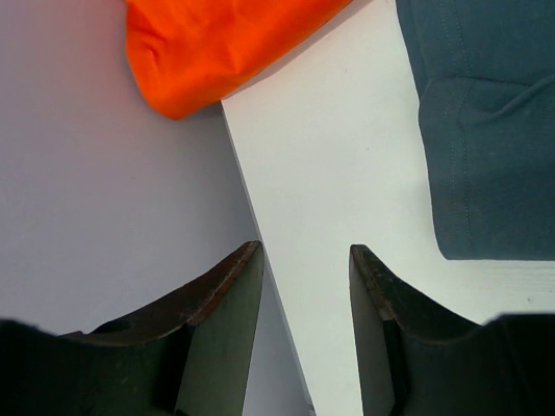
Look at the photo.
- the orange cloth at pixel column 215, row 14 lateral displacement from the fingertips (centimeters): left by 7.1
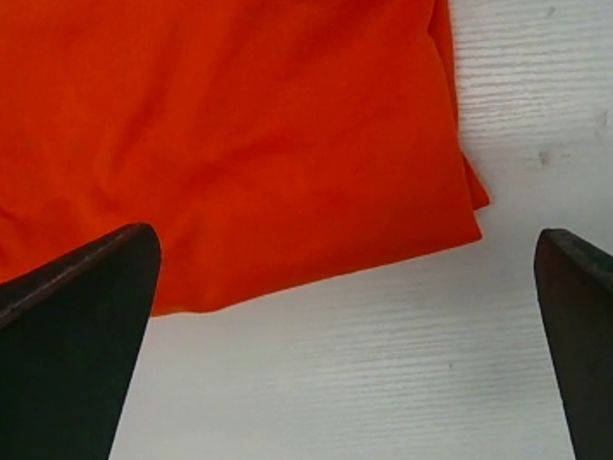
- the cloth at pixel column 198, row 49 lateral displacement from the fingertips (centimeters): left by 6.8
